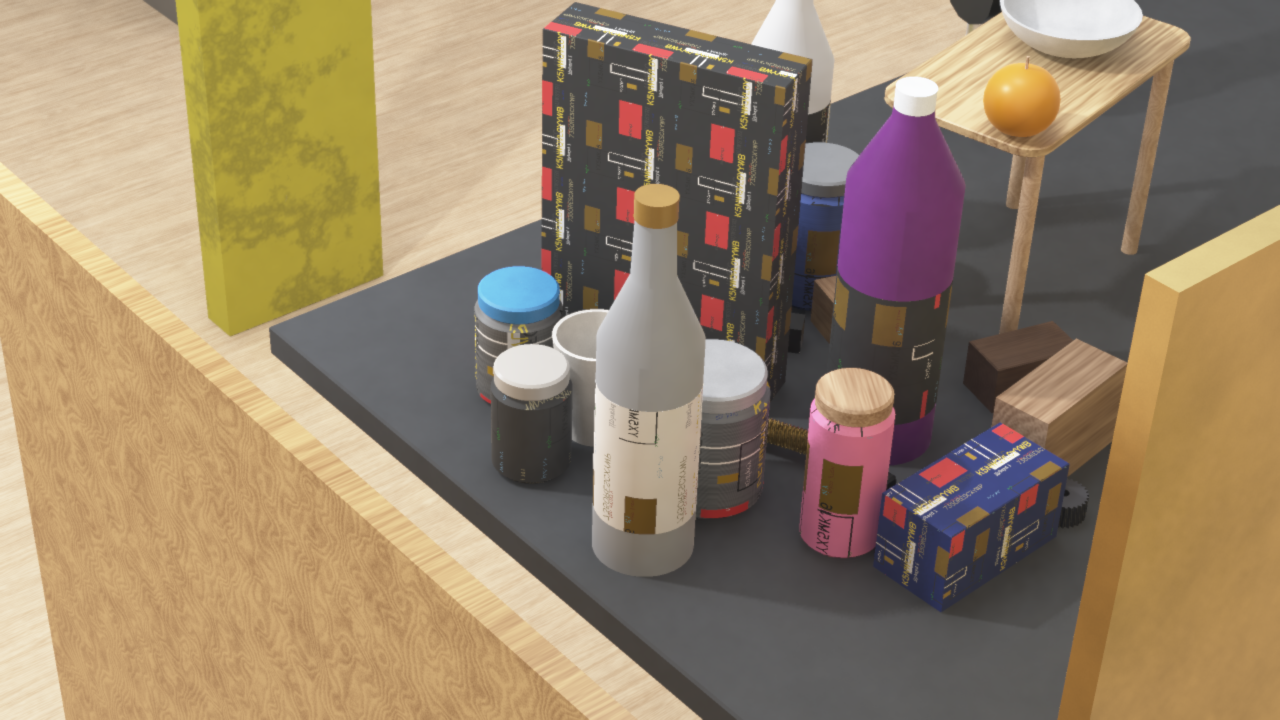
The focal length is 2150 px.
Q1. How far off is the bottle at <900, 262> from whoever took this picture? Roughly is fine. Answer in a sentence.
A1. The scene depth at the bottle at <900, 262> is 1.6 metres.

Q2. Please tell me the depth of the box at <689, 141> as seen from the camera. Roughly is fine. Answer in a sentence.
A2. The camera's distance to the box at <689, 141> comes out to 1.6 metres.

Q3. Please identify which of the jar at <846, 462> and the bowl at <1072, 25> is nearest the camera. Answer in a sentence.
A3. Between the jar at <846, 462> and the bowl at <1072, 25>, the one closer to the camera is the jar.

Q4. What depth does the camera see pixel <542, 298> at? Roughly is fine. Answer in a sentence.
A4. From the lens, pixel <542, 298> is about 1.7 metres away.

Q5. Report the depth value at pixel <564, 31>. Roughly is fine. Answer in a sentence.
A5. The camera is separated from pixel <564, 31> by 1.6 metres.

